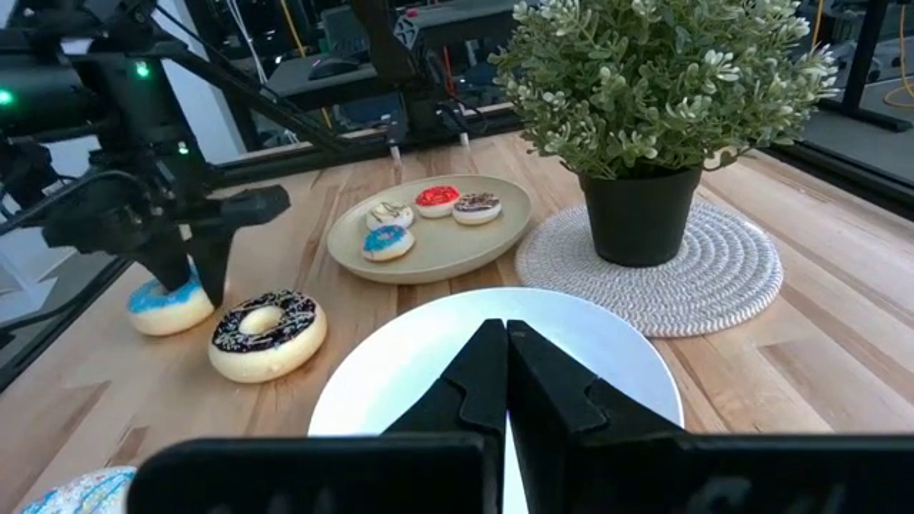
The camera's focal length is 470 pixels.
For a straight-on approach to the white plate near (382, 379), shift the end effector 6.1cm left and 11.5cm down.
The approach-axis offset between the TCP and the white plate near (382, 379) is 14.7cm.
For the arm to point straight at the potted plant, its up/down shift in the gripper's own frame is 5.5cm up.
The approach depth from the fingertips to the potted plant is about 17.9cm.
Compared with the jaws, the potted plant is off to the right.
